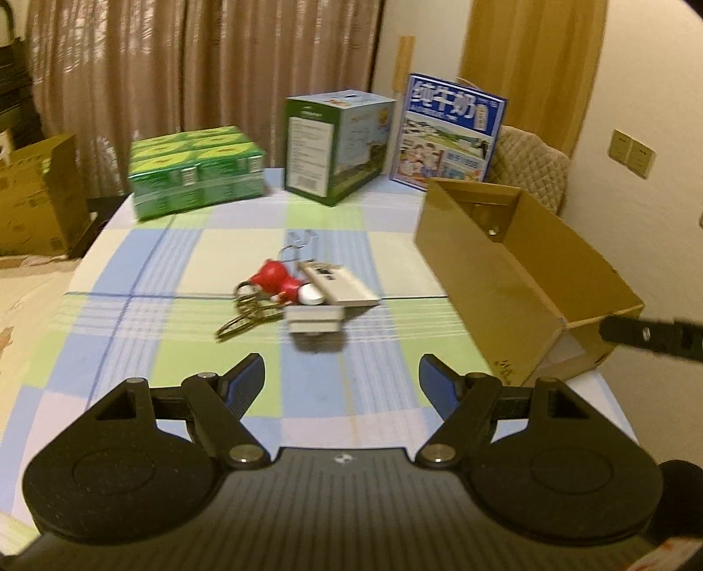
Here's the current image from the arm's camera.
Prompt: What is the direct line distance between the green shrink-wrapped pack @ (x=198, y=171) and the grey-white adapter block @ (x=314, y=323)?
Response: 38.2 centimeters

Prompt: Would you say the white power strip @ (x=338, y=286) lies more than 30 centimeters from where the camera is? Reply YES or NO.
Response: YES

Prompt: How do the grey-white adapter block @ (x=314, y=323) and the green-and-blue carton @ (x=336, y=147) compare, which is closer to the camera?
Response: The grey-white adapter block is closer to the camera.

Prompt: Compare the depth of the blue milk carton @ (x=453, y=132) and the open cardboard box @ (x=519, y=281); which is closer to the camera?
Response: The open cardboard box.

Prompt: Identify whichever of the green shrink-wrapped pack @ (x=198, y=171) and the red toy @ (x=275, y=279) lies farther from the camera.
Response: Farther: the green shrink-wrapped pack

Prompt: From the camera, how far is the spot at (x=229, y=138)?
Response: 63.9 centimeters or so.

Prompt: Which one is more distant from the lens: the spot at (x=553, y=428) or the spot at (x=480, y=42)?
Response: The spot at (x=480, y=42) is farther.

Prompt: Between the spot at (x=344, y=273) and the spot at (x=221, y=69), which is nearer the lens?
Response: The spot at (x=344, y=273) is closer to the camera.

